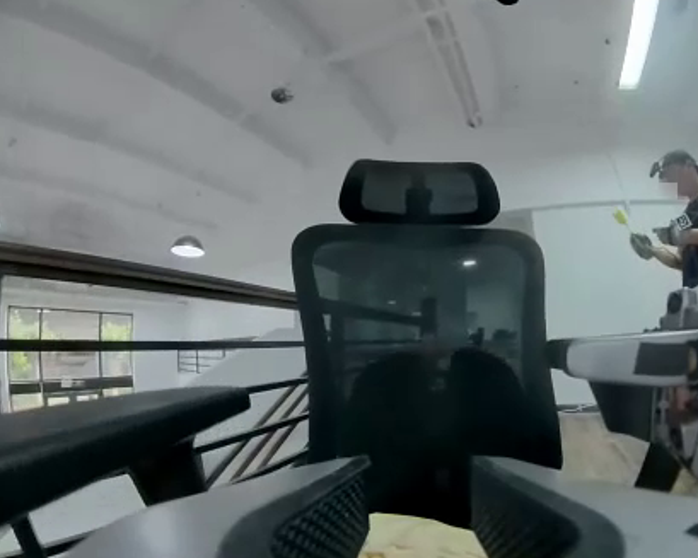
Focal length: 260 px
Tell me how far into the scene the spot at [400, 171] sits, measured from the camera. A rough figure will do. 2 ft
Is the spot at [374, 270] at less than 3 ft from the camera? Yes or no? yes
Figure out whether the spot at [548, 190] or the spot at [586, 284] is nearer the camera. the spot at [586, 284]
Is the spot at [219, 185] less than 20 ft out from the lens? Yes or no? yes
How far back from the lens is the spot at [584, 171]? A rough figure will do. 6 ft
